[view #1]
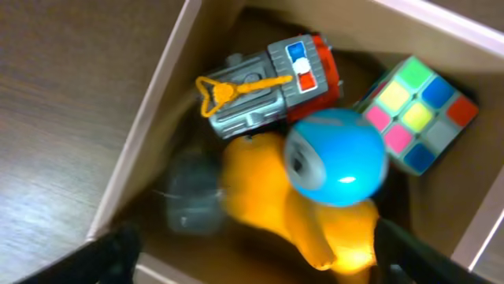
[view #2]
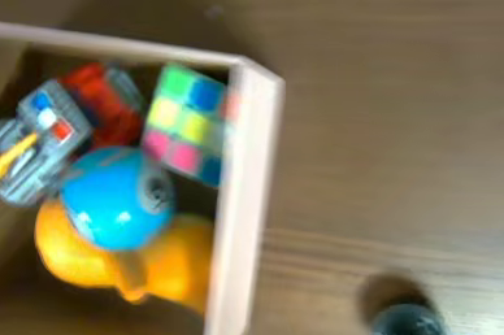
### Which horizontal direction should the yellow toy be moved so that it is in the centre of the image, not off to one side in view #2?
Right.

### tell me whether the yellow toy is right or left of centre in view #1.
Right.

